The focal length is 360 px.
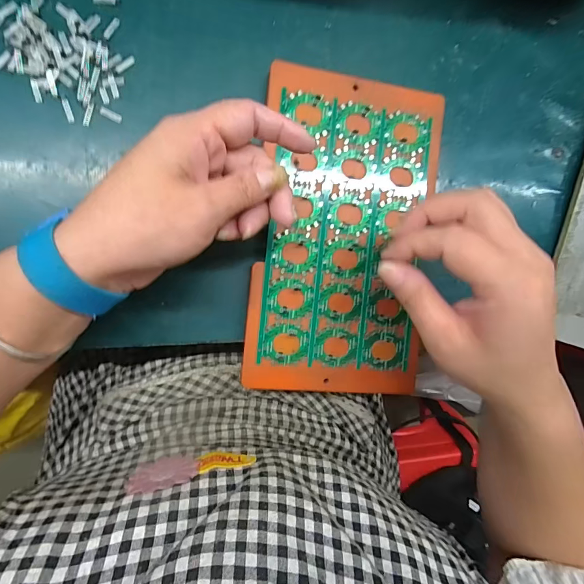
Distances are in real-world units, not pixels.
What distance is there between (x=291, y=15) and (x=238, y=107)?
0.480ft

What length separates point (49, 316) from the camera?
0.18 meters

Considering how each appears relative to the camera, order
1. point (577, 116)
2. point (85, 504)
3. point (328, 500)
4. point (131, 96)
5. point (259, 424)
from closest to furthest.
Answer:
point (85, 504) → point (328, 500) → point (131, 96) → point (259, 424) → point (577, 116)

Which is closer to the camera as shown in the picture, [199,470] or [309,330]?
[199,470]

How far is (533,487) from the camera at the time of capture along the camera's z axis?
249 millimetres

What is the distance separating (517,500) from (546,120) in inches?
12.58

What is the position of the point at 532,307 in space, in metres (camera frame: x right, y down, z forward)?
(0.115, 0.008, 0.174)

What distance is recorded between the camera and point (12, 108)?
0.798 ft

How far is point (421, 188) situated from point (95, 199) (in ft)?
0.75

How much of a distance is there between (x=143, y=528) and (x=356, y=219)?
233 millimetres

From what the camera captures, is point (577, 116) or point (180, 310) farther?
point (577, 116)

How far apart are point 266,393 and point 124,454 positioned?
113mm

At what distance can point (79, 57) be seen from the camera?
0.25 metres

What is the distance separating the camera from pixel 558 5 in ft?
1.04

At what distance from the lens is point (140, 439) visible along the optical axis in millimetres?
293

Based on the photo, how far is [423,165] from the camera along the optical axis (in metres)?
0.28

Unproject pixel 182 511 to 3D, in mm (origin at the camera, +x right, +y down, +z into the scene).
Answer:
(-57, 114, 187)

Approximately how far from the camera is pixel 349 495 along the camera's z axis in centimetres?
21.7

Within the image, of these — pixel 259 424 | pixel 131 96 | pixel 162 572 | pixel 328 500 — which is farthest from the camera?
pixel 259 424

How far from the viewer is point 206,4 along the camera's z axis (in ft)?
0.87

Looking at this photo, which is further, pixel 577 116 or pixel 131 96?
pixel 577 116

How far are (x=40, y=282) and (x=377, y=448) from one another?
307mm

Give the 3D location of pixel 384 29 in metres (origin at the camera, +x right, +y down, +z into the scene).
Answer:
(0.075, -0.212, 0.292)
